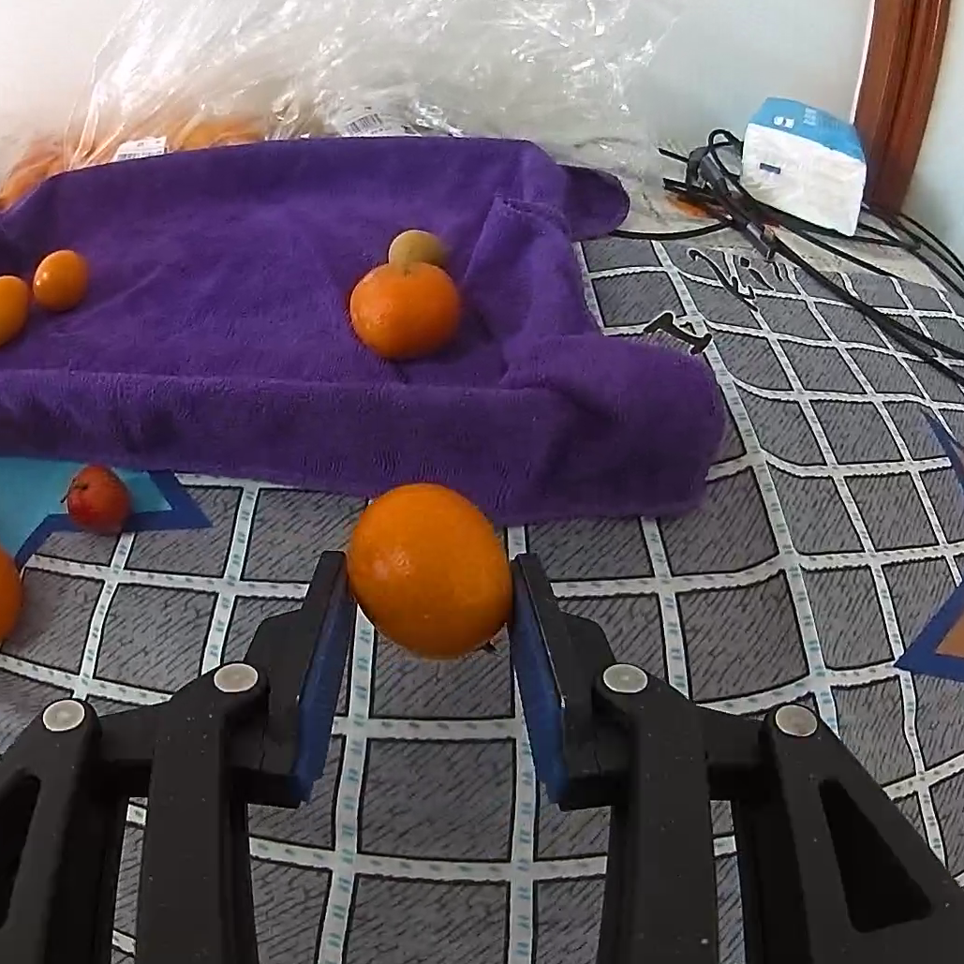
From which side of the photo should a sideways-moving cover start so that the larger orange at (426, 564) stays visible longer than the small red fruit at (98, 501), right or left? left
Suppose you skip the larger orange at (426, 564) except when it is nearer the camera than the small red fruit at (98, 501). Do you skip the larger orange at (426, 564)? no
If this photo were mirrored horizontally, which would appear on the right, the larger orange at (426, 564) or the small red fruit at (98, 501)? the small red fruit
